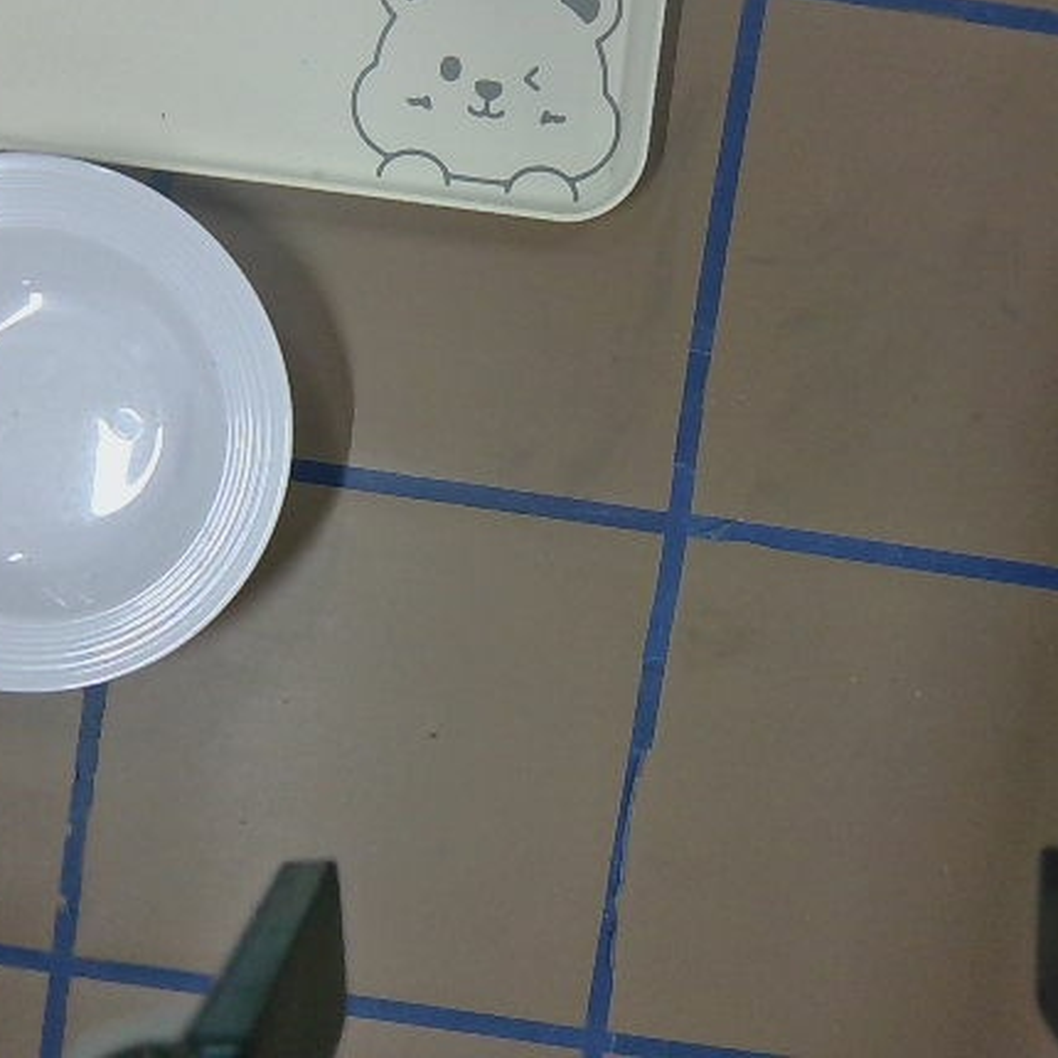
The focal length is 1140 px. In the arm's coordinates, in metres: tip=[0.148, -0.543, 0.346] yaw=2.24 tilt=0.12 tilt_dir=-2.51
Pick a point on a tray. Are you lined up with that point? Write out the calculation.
Tray: at (414, 38)
Where the gripper would land: (625, 601)
Error right in the image: about -0.086 m
Error up in the image: about 0.245 m
Image right, in the arm's axes = (cos(yaw), sin(yaw)) = (cos(2.24), sin(2.24)) = (-0.620, 0.784)
Image up, in the arm's axes = (-sin(yaw), cos(yaw)) = (-0.784, -0.620)
Move = error right * image right + error up * image up = -0.086 * (-0.620, 0.784) + 0.245 * (-0.784, -0.620) = (-0.139, -0.219) m
Goal = tip + move = (0.148, -0.543) + (-0.139, -0.219) = (0.009, -0.762) m
Distance to move = sqrt((-0.139)^2 + (-0.219)^2) = 0.259 m
Lined up (within 0.02 m)? 0.259 >= 0.02, so no
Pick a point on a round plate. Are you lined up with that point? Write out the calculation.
Round plate: at (47, 407)
Where the gripper would land: (625, 601)
Error right in the image: about -0.251 m
Error up in the image: about 0.091 m
Image right, in the arm's axes = (cos(yaw), sin(yaw)) = (cos(2.24), sin(2.24)) = (-0.620, 0.784)
Image up, in the arm's axes = (-sin(yaw), cos(yaw)) = (-0.784, -0.620)
Move = error right * image right + error up * image up = -0.251 * (-0.620, 0.784) + 0.091 * (-0.784, -0.620) = (0.084, -0.253) m
Goal = tip + move = (0.148, -0.543) + (0.084, -0.253) = (0.232, -0.796) m
Distance to move = sqrt(0.084^2 + (-0.253)^2) = 0.267 m
Lined up (within 0.02 m)? 0.267 >= 0.02, so no
